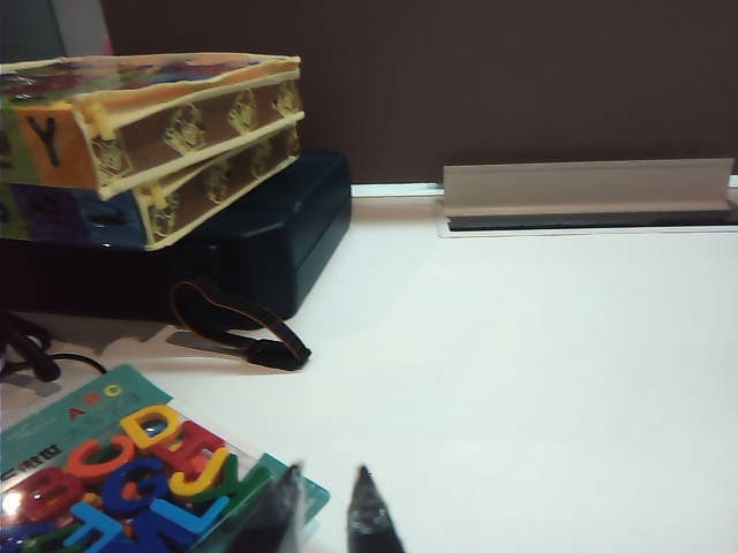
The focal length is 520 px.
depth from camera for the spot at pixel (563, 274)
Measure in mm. Roughly 516 mm from the viewpoint.
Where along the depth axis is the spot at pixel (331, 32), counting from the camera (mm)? 639 mm or so.
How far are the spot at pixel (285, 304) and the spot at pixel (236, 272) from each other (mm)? Around 55 mm, point to point.
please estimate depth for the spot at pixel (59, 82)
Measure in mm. Close to 407 mm.
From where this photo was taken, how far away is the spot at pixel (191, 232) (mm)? 407 mm from the camera.
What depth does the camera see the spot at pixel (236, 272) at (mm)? 412 mm.
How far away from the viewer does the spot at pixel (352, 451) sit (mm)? Its depth is about 319 mm.
